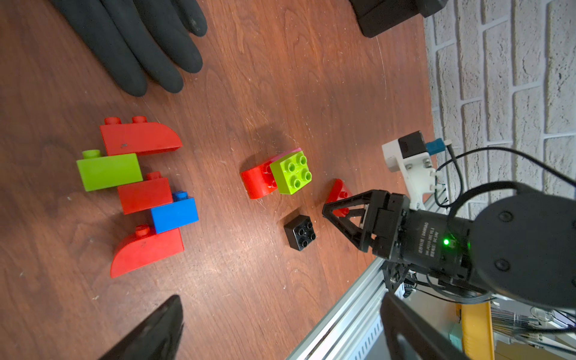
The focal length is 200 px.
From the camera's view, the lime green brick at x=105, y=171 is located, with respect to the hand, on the left.
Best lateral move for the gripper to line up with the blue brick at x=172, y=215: left.
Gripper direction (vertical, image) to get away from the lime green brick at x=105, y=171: down.
